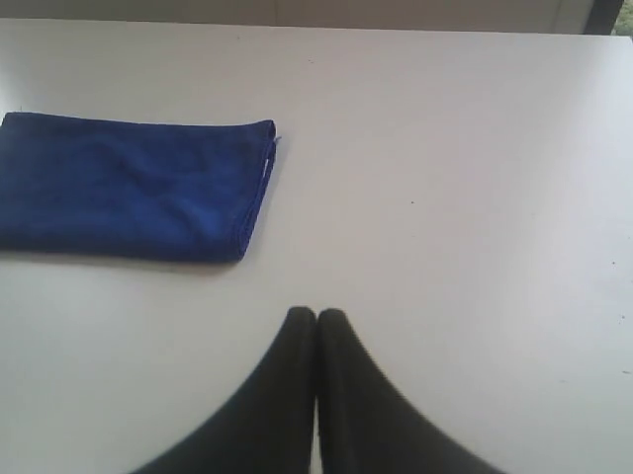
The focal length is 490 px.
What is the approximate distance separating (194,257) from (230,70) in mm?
314

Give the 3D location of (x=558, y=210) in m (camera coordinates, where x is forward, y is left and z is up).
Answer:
(0.426, -0.211, 0.005)

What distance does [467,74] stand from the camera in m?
0.59

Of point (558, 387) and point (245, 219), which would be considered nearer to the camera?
point (558, 387)

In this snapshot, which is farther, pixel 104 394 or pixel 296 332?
pixel 104 394

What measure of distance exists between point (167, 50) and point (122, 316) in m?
0.42

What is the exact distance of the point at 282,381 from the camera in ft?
0.27

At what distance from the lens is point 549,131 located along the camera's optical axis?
1.650 ft

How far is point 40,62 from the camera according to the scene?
0.66 meters

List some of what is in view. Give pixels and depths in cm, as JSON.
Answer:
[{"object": "towel", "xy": [129, 188], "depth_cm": 46.1}]

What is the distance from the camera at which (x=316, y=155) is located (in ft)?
1.63

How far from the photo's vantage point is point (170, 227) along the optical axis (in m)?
0.42

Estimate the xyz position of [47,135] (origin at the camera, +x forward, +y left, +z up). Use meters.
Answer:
(0.516, 0.281, 0.085)

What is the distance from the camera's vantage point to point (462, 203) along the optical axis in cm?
43.9

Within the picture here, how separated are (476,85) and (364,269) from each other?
0.30 metres

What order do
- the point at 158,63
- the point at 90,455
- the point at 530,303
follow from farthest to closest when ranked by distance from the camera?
the point at 158,63
the point at 530,303
the point at 90,455

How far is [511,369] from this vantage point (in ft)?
1.08

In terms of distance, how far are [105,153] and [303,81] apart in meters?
0.24
